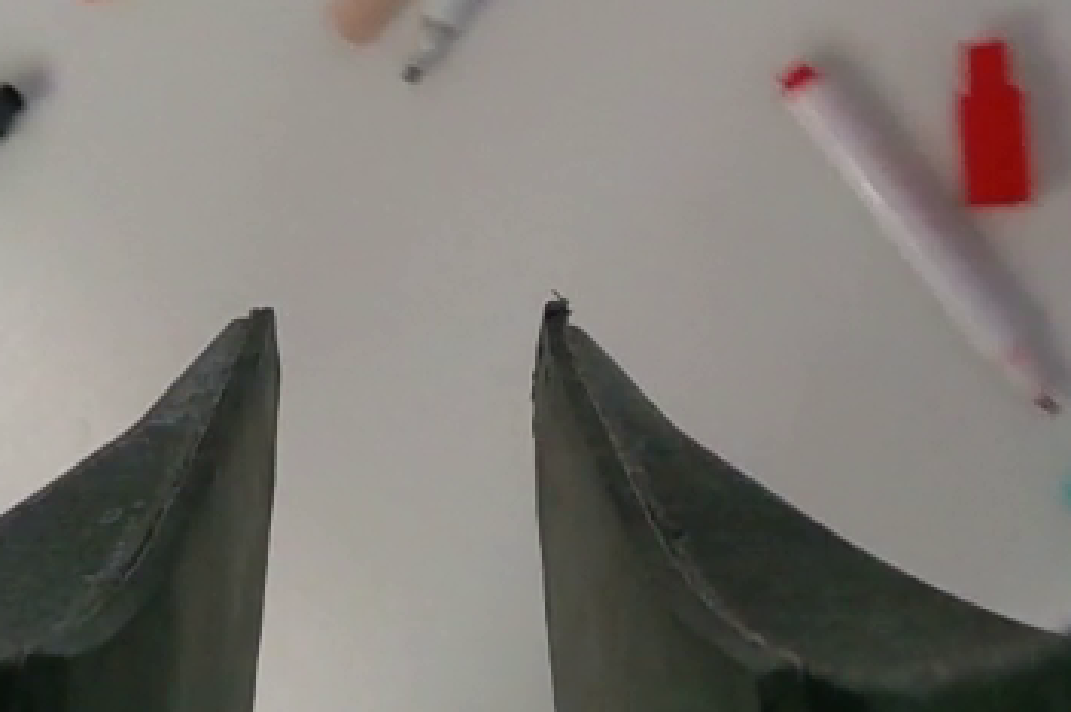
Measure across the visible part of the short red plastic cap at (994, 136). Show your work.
True size ~ 3.4 cm
Endpoints: (987, 37), (999, 207)
Apparent size = sqrt((999 - 987)**2 + (207 - 37)**2) = 170 px
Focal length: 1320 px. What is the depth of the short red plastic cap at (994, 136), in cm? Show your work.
Distance = focal length * true size / apparent size = 1320 * 3.4 / 170 = 26.4 cm
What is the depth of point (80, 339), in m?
0.34
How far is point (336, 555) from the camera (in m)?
0.31
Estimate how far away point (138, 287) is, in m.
0.33
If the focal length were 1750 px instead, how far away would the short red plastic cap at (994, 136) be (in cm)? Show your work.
Distance = focal length * true size / apparent size = 1750 * 3.4 / 170 = 35.0 cm
